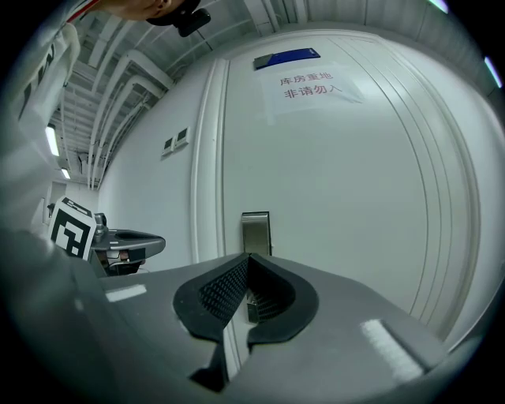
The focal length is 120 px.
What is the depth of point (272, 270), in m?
0.076
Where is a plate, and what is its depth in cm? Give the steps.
Position in the image: (255, 232)
Edge pixels: (241, 235), (270, 233)
Span in the image = √((270 - 241)² + (235 - 233)²) = 29 px
Actual span ≈ 7.0 cm
Depth = focal length · actual span / span in the image = 120 · 7.0 / 29 = 29.0 cm
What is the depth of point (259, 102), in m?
0.320
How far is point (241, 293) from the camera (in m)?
0.090
